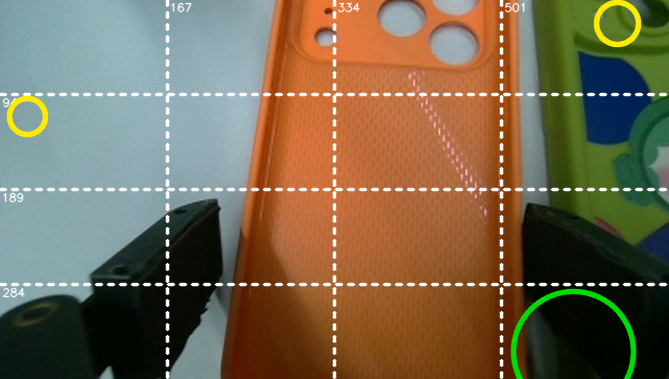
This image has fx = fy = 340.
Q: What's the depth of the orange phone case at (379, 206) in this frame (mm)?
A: ~89 mm
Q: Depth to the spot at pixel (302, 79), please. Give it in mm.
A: ~112 mm
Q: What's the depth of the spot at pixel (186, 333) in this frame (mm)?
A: ~71 mm
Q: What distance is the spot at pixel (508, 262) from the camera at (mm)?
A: ~82 mm
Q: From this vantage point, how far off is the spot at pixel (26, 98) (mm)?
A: ~119 mm
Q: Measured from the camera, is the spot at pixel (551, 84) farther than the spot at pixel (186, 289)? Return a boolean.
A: true
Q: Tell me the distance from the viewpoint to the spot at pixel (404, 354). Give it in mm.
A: ~80 mm
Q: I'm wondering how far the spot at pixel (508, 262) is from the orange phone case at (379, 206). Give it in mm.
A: ~34 mm
